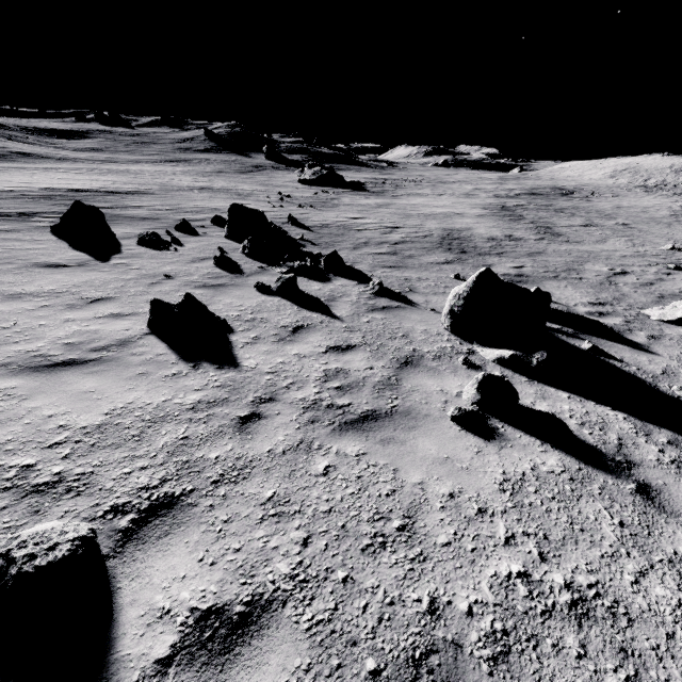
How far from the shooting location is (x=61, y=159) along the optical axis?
45.5 metres

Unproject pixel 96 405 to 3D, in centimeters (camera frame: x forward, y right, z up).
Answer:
(380, -273, -72)

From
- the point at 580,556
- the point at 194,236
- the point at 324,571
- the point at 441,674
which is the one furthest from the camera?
the point at 194,236

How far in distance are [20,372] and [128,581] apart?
11.7ft

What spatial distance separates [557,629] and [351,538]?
142 centimetres

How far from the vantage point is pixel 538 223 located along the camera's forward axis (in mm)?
22797

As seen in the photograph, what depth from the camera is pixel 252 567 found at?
235cm

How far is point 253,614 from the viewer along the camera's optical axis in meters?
2.09

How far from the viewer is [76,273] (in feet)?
27.0

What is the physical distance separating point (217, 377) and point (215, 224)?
44.7 ft

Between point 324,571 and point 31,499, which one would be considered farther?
point 31,499

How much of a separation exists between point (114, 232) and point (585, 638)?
52.3ft

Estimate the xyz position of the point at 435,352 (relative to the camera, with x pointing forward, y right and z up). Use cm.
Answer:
(598, 166, -20)

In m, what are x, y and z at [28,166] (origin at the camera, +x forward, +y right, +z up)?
(34.22, -31.39, 17.48)

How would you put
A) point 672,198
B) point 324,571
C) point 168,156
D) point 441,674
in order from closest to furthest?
point 441,674 → point 324,571 → point 672,198 → point 168,156

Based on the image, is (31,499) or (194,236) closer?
(31,499)

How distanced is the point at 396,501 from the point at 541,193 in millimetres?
52335

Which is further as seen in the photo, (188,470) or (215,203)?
(215,203)

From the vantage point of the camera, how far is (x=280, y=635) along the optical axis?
2.01m

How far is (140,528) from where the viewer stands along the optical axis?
2541 millimetres

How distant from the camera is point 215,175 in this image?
43.3 meters

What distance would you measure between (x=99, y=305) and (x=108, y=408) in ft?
12.5

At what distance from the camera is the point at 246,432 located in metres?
3.63
